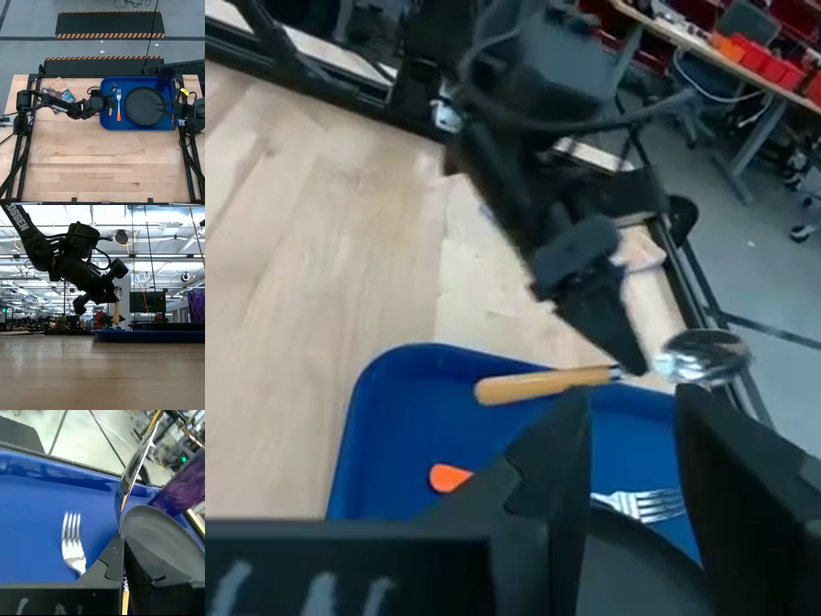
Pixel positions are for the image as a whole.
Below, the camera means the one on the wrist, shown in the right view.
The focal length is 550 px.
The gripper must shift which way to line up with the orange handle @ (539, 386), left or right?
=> left
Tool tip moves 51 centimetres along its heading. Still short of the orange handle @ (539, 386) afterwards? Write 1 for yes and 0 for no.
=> 0
